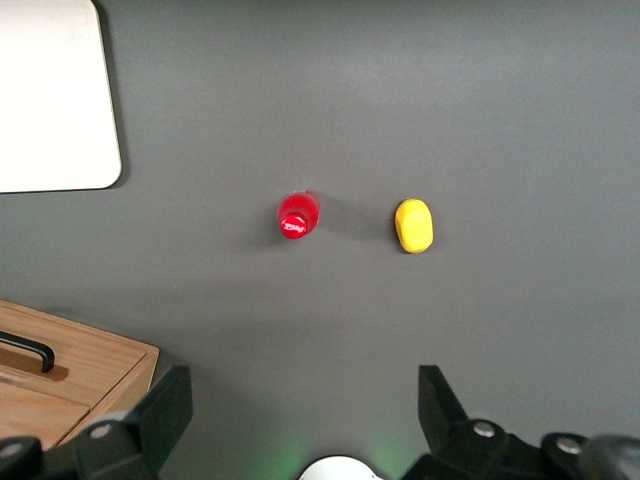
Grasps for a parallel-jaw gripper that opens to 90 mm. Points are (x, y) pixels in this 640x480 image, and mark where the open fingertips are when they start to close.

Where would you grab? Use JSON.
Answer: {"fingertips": [[272, 210], [319, 225]]}

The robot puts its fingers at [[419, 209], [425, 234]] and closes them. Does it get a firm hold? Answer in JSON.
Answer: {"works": false, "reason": "too_narrow"}

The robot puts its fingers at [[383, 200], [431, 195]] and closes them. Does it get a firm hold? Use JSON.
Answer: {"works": false, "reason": "slips"}

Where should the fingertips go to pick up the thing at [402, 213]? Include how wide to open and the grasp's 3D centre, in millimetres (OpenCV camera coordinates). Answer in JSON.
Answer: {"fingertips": [[388, 228], [434, 221]], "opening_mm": 71, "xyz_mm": [132, -24, 585]}

